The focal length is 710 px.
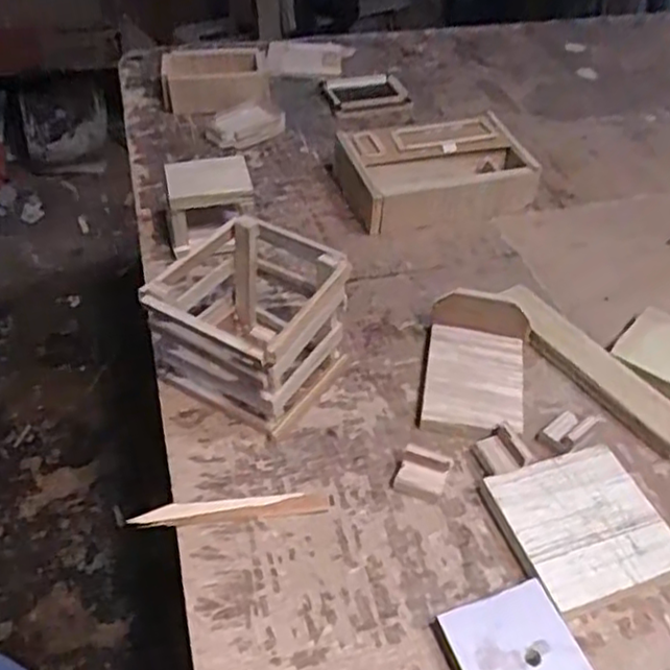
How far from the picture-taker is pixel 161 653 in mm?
1168

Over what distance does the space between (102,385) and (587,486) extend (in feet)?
4.084

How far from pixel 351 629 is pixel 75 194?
1.951 m

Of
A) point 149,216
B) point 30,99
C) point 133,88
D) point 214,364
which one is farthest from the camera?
point 30,99

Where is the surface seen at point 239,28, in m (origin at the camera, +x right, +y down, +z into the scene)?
(-0.274, -0.878, 2.041)

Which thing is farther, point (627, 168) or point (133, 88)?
point (133, 88)

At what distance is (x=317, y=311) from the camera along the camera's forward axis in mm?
579

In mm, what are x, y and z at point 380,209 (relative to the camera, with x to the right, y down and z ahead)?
(51, -141, 799)

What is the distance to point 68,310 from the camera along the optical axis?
1.778m

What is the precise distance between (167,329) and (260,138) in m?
0.456

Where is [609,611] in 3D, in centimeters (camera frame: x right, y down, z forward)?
(19.8, 19.9, 51.2)

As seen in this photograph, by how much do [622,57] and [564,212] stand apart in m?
0.464

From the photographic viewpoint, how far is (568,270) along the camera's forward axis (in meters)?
0.780

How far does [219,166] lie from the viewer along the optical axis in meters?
0.770

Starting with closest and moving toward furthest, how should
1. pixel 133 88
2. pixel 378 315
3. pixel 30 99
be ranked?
1. pixel 378 315
2. pixel 133 88
3. pixel 30 99

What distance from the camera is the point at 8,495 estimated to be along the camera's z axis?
142.5cm

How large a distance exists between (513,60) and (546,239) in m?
0.465

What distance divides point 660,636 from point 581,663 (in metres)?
0.076

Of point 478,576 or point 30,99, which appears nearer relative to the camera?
point 478,576

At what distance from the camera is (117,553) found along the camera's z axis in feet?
4.260

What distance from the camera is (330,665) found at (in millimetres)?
484

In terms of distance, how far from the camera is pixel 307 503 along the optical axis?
0.568m

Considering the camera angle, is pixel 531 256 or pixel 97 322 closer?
pixel 531 256
